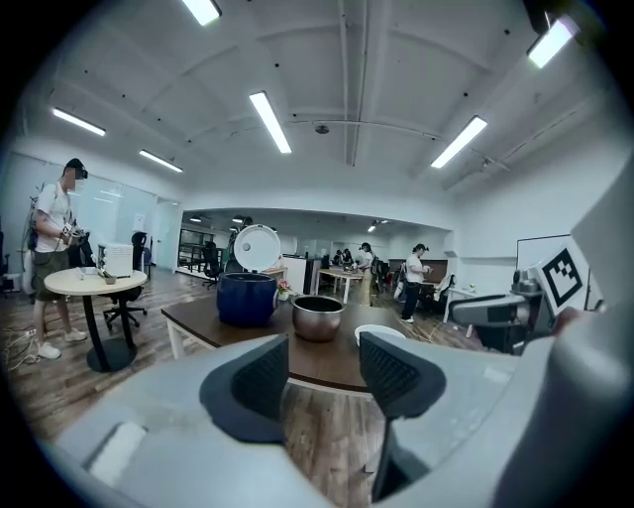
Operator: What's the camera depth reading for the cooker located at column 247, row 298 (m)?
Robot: Approximately 0.55 m
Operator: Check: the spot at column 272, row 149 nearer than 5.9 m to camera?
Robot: Yep
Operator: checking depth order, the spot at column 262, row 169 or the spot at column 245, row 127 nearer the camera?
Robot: The spot at column 245, row 127
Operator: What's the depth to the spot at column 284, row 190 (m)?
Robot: Approximately 3.43 m
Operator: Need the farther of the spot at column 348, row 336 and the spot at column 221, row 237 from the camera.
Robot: The spot at column 221, row 237
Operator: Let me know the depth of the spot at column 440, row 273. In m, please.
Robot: Approximately 3.46 m
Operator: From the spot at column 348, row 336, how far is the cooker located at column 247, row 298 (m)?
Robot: Approximately 0.46 m
